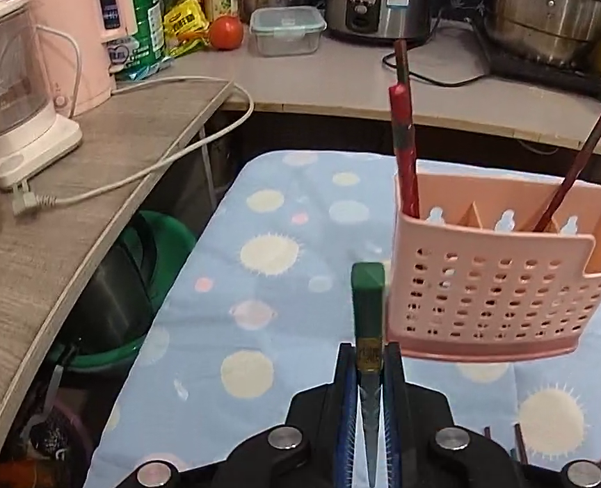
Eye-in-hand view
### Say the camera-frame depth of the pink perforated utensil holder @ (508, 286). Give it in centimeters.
27.6 centimeters

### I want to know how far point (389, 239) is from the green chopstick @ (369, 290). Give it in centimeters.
38.2 centimeters

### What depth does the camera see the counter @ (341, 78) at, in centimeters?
70.5 centimeters

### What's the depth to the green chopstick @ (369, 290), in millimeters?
88 millimeters

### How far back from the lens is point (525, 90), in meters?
0.693 meters

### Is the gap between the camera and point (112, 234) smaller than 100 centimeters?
yep

